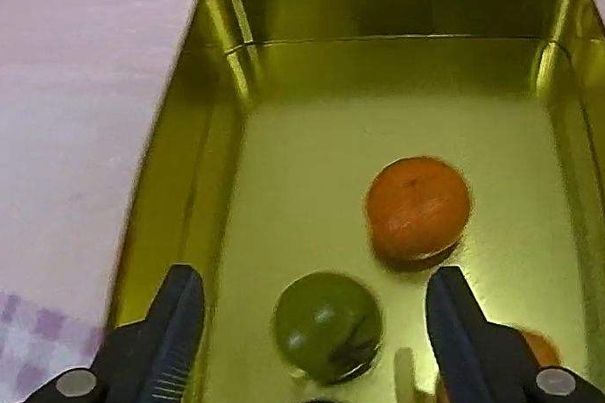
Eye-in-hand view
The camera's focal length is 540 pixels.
[request] Would the horizontal pixel coordinate of the centre be larger than that of the orange near 416,202?
(A) no (B) yes
[reply] (A)
[request] For the orange near 416,202 to come late in a sideways sweep across the picture, which side should the sweep start on, right or left?
(A) left (B) right
[reply] (A)
